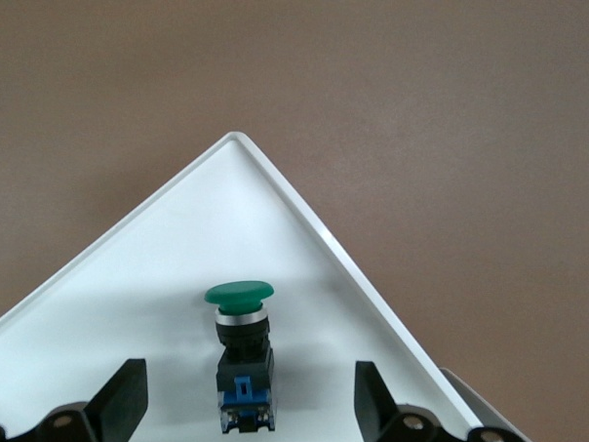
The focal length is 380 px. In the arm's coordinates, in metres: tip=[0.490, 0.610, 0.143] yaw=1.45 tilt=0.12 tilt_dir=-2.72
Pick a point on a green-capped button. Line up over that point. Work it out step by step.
Green-capped button: pixel (239, 298)
Spot straight below the gripper: (265, 339)
Gap right in the picture ≈ -0.014 m
Gap up in the picture ≈ 0.024 m
Picture right, in the arm's axes = (cos(yaw), sin(yaw)) = (cos(1.45), sin(1.45)) = (0.121, 0.993)
Picture up, in the arm's axes = (-sin(yaw), cos(yaw)) = (-0.993, 0.121)
Move = gap right × picture right + gap up × picture up = -0.014 × (0.121, 0.993) + 0.024 × (-0.993, 0.121) = (-0.026, -0.011) m
New position = tip + move = (0.490, 0.610) + (-0.026, -0.011) = (0.464, 0.599) m
Length of the move = √((-0.026)² + (-0.011)²) = 0.028 m
Lined up before the move (within 0.02 m)? 0.028 ≥ 0.02, so no
